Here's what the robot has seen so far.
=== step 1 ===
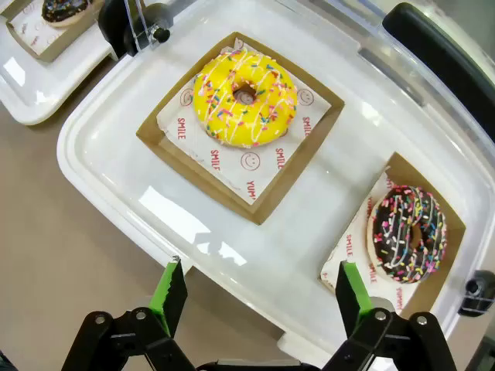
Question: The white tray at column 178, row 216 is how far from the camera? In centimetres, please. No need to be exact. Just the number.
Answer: 24

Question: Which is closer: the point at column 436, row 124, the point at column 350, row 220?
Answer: point at column 350, row 220

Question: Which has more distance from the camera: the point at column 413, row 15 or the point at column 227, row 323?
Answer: point at column 227, row 323

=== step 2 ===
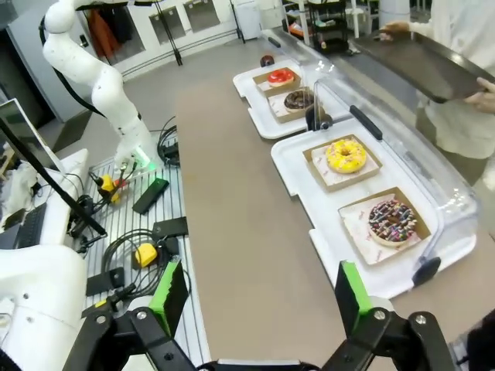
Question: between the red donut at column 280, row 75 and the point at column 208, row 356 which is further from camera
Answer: red donut at column 280, row 75

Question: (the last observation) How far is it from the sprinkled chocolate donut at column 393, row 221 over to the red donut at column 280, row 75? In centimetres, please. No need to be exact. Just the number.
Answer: 67

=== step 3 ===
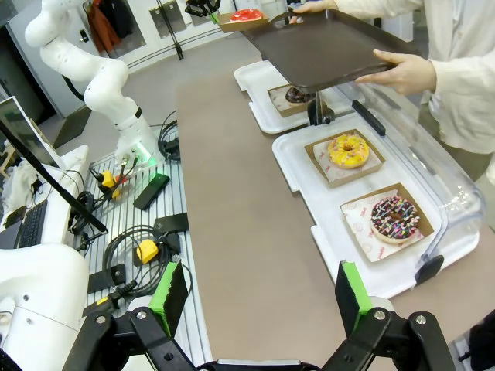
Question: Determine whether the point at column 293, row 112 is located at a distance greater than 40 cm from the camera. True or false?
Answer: True.

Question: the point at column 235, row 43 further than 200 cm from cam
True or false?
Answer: True.

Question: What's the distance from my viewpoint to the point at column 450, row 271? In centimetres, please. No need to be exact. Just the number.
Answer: 40

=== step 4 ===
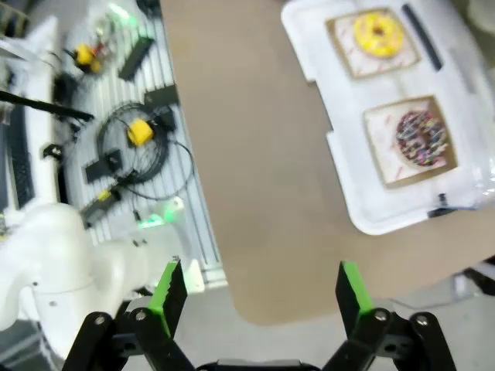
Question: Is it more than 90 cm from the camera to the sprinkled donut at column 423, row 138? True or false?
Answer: False.

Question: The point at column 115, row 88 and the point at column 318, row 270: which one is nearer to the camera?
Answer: point at column 318, row 270

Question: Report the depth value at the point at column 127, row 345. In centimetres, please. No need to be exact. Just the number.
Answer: 10

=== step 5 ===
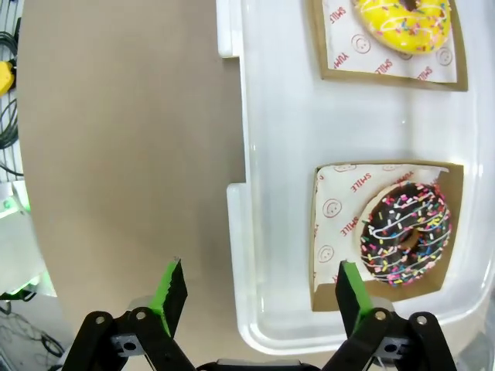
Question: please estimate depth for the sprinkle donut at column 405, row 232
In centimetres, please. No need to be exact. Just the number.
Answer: 21

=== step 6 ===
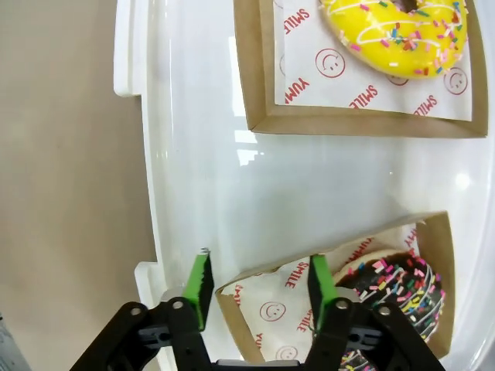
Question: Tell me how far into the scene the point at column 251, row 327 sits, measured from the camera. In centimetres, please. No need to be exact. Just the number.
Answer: 18

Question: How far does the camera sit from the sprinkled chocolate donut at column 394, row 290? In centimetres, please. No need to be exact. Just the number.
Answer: 15

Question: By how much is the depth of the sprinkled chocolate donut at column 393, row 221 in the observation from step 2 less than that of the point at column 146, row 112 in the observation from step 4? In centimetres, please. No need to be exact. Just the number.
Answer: 22

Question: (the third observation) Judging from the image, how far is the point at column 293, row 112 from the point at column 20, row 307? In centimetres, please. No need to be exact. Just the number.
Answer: 77

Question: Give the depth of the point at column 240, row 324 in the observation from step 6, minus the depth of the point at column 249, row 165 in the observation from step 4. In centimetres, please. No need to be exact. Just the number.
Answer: -32

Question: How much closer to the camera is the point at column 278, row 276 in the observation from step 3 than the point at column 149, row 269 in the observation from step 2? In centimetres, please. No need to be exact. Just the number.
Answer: 25

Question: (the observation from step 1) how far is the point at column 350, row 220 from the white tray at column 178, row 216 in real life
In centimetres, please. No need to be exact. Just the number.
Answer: 15

